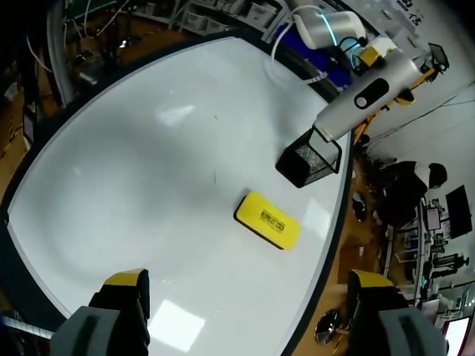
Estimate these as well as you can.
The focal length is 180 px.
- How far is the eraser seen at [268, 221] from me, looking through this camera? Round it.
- ~27 cm
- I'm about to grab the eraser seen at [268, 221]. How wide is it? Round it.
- ~5 cm
